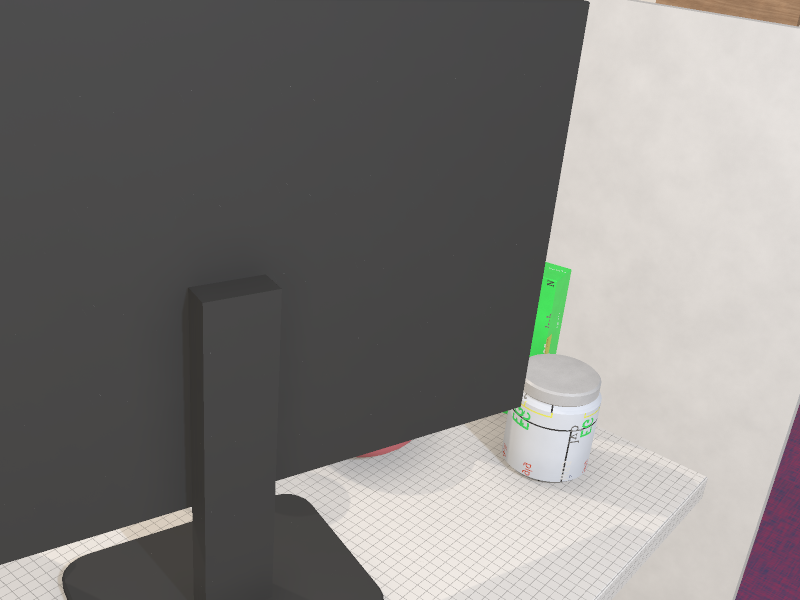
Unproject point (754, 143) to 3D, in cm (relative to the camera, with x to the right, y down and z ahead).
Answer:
(42.8, -18.9, 107.1)

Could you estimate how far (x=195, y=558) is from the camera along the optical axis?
0.67 metres

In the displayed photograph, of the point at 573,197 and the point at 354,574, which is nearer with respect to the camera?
the point at 354,574

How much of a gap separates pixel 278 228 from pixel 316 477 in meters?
0.34

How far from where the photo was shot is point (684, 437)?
124.6cm

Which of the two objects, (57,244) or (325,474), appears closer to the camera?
(57,244)

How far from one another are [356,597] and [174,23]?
0.46m

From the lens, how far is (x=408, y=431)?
75.0cm

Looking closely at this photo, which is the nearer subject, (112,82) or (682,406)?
(112,82)

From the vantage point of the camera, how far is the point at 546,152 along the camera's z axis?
705 mm

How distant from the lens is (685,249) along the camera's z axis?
1166 millimetres

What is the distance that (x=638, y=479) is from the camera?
0.90 m

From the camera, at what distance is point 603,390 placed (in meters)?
1.31

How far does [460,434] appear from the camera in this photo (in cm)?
95.0

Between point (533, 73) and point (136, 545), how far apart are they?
1.638ft

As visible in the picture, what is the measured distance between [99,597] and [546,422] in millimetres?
423

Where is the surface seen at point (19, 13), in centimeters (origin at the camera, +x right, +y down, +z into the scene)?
(-19.7, -14.8, 45.8)
